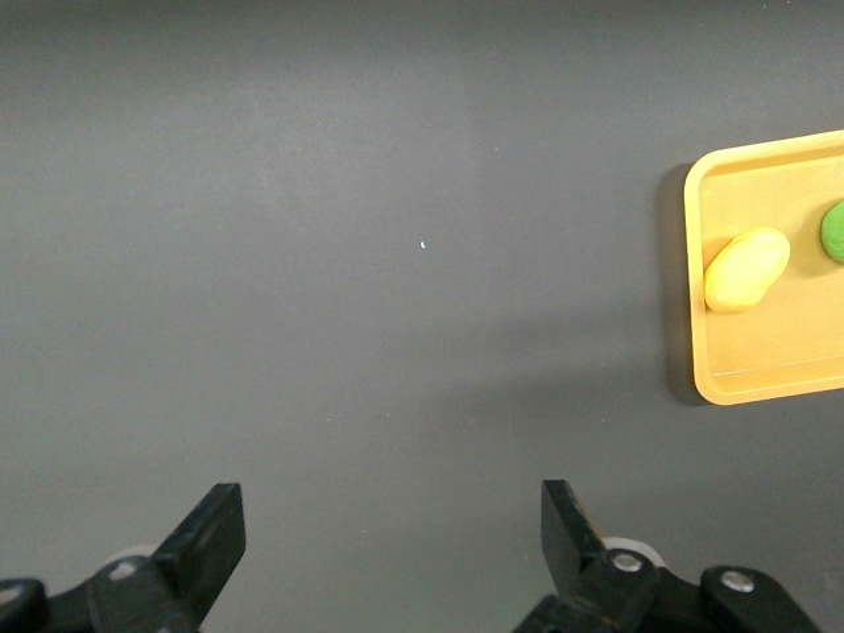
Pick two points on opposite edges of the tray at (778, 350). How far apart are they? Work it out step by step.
True size ≈ 26.1 cm
Opposite edges: (764, 144), (764, 398)
Apparent size = 398 - 144 = 254 px
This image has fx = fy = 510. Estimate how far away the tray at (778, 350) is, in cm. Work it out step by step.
Distance = focal length * true size / apparent size = 510 * 26.1 / 254 = 52.4 cm
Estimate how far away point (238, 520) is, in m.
0.149
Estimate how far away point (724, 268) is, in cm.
49.0
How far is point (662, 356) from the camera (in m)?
0.557
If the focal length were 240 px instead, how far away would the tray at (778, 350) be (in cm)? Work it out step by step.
Distance = focal length * true size / apparent size = 240 * 26.1 / 254 = 24.7 cm
